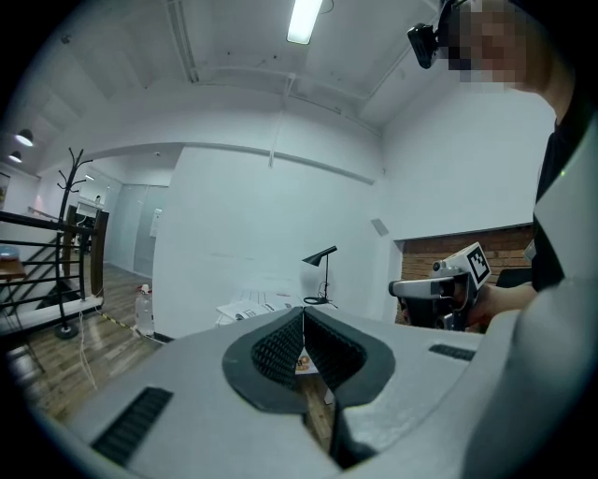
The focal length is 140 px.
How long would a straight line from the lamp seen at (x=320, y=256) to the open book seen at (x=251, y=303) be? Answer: About 65.4 cm
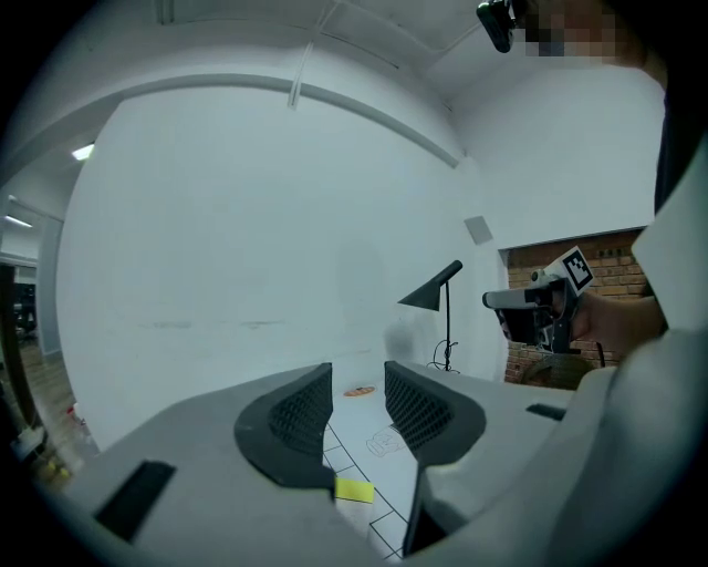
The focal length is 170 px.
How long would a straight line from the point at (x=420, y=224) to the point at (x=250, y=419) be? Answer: About 96.5 cm
